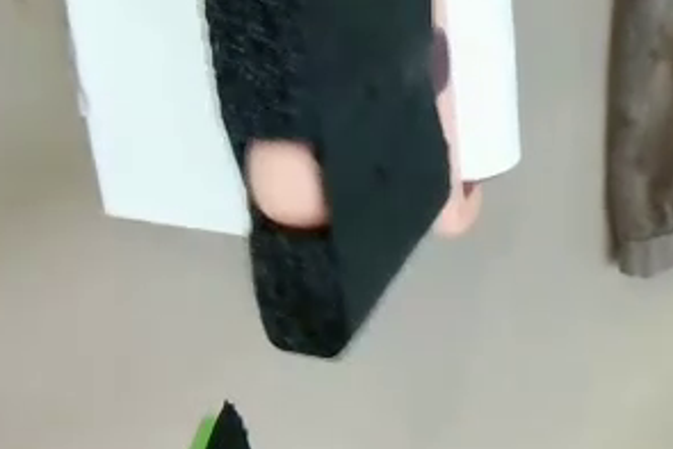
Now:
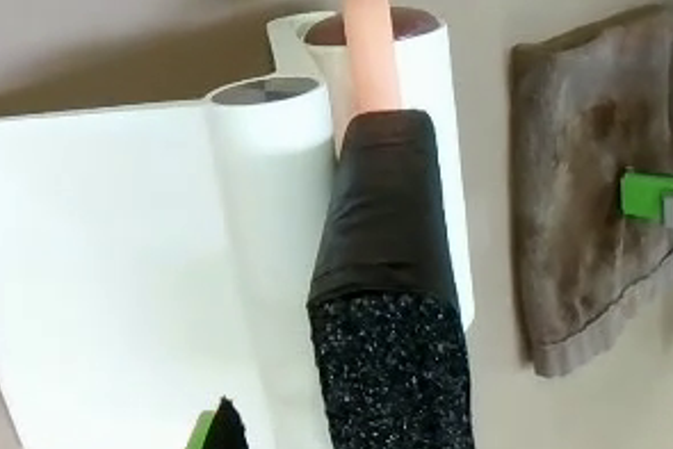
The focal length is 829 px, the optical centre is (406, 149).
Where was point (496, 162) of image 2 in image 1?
[593, 52]
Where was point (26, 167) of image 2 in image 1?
out of view
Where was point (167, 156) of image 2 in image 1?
out of view
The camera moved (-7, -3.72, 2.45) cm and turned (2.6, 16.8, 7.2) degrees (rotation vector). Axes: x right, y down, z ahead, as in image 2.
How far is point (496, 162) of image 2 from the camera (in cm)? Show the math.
In image 1: (593, 52)
Lens distortion: small
With the camera's turn undone = (593, 52) rotated by (-2.6, -16.8, -7.2) degrees = (336, 85)
Disparity in x = 336 - 496 = -160 px
Pixels from centre = 336 - 406 = -70 px
Depth = (focal length * move right - pixels from centre * move ahead) / disparity = (829 * (-7) - (-70) * 2.45) / (-160) = (-5803 - (-171.5)) / (-160) = -5631.5 / (-160) = 35.2 cm
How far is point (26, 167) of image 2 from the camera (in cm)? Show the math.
In image 1: out of view, so can't triangulate
Depth ~ 18.9 cm
